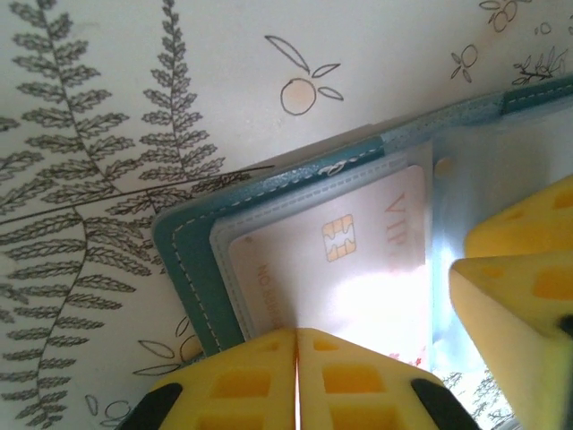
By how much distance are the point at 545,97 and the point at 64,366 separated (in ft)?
0.50

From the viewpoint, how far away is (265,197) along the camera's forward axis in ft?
0.26

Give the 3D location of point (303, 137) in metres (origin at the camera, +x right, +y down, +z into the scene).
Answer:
(0.003, -0.018, 0.081)

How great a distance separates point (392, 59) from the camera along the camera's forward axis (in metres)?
0.08

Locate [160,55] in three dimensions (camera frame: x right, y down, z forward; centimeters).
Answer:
(-2.3, -2.9, 6.2)

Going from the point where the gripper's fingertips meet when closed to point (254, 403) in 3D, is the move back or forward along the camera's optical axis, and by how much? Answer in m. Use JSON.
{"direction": "back", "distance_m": 0.036}

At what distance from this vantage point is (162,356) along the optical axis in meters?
0.09

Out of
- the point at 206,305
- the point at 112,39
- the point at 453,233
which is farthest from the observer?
the point at 453,233

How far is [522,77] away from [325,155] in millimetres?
72

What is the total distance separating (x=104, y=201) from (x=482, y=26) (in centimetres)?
10.2

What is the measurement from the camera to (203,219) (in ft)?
0.25

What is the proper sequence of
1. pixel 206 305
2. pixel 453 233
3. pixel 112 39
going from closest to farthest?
pixel 112 39 < pixel 206 305 < pixel 453 233

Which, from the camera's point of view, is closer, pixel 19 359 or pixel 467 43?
pixel 19 359

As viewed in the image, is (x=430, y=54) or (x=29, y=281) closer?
(x=29, y=281)

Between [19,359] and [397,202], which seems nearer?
[19,359]

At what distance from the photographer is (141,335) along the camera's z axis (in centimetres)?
8.1

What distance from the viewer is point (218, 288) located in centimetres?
8.2

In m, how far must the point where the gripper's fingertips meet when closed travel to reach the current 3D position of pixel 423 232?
0.05

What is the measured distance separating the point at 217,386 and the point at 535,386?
0.200 ft

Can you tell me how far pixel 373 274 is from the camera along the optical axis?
0.10m

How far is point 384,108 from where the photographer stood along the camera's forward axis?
88 millimetres

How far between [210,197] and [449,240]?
7.4 cm

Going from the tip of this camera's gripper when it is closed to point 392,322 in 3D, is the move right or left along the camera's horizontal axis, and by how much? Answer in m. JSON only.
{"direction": "right", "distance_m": 0.030}

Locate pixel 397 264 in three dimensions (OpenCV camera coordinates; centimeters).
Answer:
(3.1, 1.4, 10.0)

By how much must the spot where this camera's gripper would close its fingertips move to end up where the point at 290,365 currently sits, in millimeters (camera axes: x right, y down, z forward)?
(-2, -4, -24)

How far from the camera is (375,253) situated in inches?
3.75

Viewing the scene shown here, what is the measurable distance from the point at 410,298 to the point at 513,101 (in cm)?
6.7
